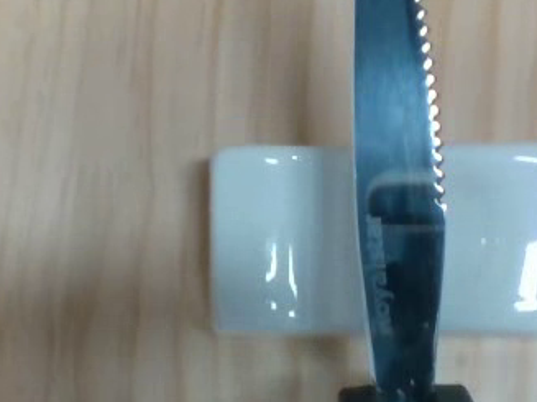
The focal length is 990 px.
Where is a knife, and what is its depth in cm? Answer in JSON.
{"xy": [396, 112], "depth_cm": 17.9}
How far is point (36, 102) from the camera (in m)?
0.251
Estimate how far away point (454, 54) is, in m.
0.239
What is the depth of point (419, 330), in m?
0.187
